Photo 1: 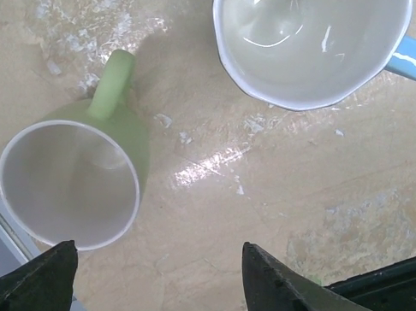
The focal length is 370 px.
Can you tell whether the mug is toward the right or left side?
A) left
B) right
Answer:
B
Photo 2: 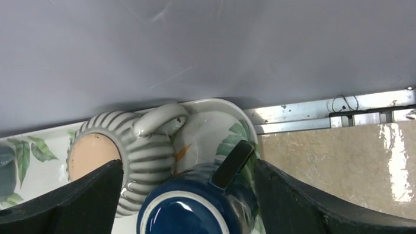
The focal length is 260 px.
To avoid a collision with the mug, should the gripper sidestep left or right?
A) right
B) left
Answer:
A
